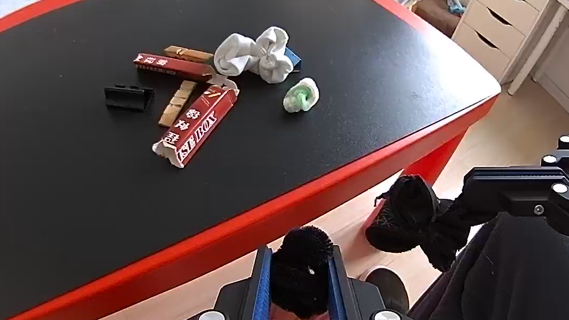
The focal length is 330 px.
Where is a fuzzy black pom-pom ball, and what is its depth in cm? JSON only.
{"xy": [301, 269], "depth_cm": 11.2}
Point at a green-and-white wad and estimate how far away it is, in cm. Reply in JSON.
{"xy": [301, 95], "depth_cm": 26.8}
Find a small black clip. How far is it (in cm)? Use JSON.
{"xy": [127, 97], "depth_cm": 24.2}
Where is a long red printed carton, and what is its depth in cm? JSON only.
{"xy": [196, 132], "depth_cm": 23.3}
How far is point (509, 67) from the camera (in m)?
1.278
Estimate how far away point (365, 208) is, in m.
0.807
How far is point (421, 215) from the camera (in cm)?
14.5
